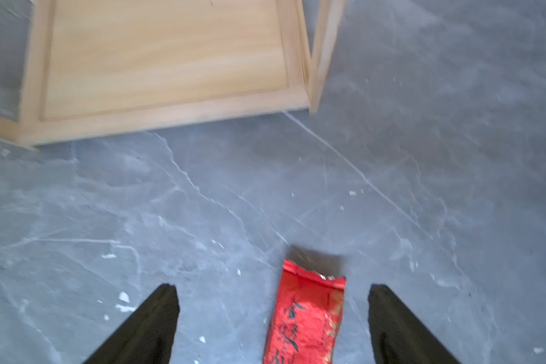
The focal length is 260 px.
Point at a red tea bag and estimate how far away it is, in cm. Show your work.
Position in the image: (305, 324)
Endpoints: (272, 320), (337, 332)
Apparent size = √((337 - 272)² + (332 - 320)²) = 66 px
True size ≈ 5.3 cm
Depth = focal length × true size / apparent size = 260 × 5.3 / 66 = 20.9 cm
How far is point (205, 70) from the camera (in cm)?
27.3
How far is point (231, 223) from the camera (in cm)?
25.6
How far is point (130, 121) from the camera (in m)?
0.260
